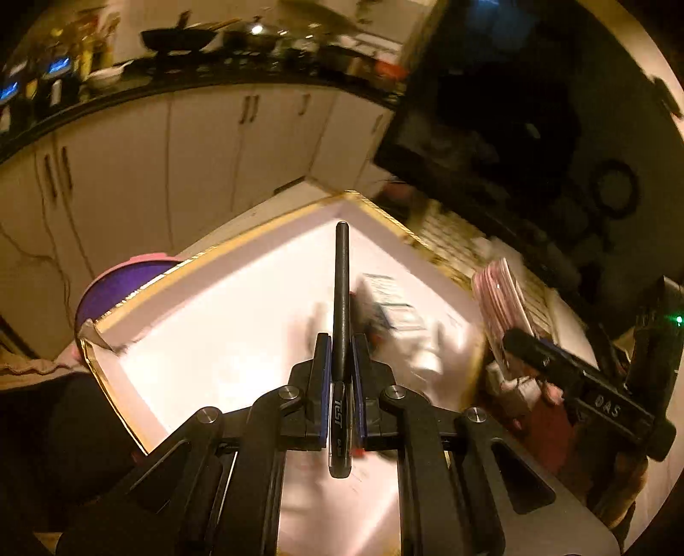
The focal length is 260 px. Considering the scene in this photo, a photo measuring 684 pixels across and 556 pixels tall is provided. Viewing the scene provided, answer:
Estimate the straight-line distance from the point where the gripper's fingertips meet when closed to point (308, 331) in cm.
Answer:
8.8

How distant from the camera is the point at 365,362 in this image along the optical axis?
9.4 cm

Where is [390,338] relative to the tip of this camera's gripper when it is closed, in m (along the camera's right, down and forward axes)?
(0.037, 0.007, 0.054)

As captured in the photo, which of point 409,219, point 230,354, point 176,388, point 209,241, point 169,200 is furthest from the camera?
point 209,241

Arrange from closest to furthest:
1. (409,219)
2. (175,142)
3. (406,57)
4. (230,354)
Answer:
(230,354) < (409,219) < (175,142) < (406,57)

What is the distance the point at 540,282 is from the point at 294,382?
49.3cm

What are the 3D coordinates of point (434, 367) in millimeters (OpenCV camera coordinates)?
(79, 72, 201)

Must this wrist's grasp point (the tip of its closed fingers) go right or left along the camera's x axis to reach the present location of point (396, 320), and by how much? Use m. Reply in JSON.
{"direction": "right", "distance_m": 0.044}

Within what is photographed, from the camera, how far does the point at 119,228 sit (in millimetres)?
633

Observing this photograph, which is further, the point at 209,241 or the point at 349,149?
the point at 349,149

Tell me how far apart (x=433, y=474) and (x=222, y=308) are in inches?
7.44

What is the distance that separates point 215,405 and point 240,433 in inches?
4.33

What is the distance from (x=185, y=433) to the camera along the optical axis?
0.05 metres

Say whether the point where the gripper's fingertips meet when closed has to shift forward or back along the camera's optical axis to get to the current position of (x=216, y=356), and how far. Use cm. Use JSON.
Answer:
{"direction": "forward", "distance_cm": 3.9}

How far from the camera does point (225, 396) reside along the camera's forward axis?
0.15 meters

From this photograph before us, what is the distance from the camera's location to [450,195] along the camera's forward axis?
14.58 inches

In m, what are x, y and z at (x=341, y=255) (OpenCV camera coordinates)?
(0.001, -0.014, 0.150)

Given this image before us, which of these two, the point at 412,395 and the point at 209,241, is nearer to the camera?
the point at 412,395

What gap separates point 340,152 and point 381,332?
159.5cm

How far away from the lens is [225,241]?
19.0cm

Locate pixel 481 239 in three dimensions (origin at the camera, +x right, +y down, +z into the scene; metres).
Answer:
(0.215, -0.063, 0.354)

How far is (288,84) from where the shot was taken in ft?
3.05

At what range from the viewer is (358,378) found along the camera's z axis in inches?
3.43

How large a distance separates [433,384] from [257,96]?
1.12m

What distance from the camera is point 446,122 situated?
0.975 ft

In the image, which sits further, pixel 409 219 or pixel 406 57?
pixel 406 57

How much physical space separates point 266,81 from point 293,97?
0.25 meters
